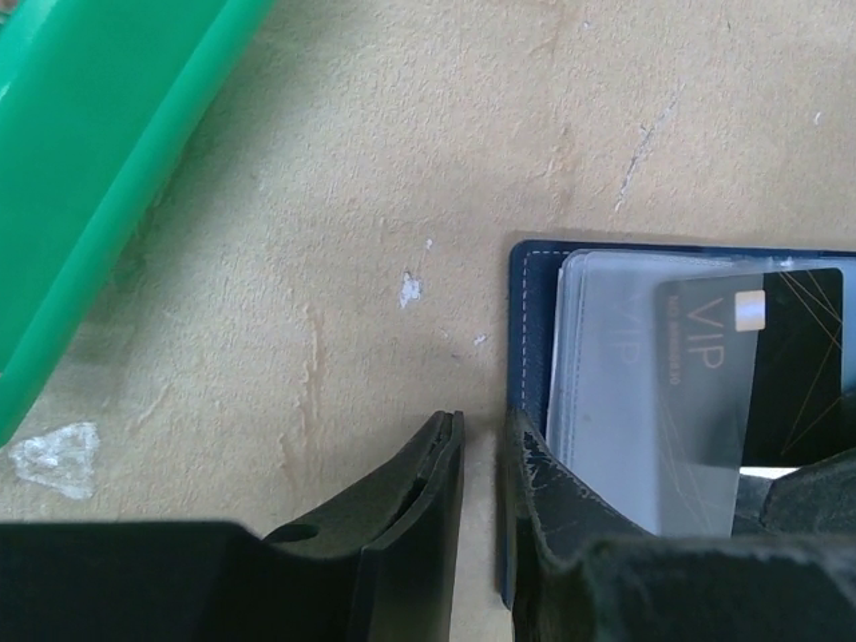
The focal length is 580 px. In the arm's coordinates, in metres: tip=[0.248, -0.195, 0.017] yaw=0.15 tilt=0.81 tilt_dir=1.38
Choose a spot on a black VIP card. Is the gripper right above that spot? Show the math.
Black VIP card: at (751, 328)
Where the gripper would land: (475, 417)
Error right in the picture ~ 0.075 m
Error up in the picture ~ 0.024 m
Picture right, in the arm's axes = (cos(yaw), sin(yaw)) = (cos(0.15), sin(0.15)) = (0.989, 0.149)
Picture up, in the arm's axes = (-sin(yaw), cos(yaw)) = (-0.149, 0.989)
Move = error right * picture right + error up * picture up = 0.075 * (0.989, 0.149) + 0.024 * (-0.149, 0.989) = (0.071, 0.035) m
New position = tip + move = (0.248, -0.195) + (0.071, 0.035) = (0.319, -0.160) m
Length of the move = sqrt(0.071**2 + 0.035**2) = 0.079 m
Lined up (within 0.02 m)? 0.079 >= 0.02, so no
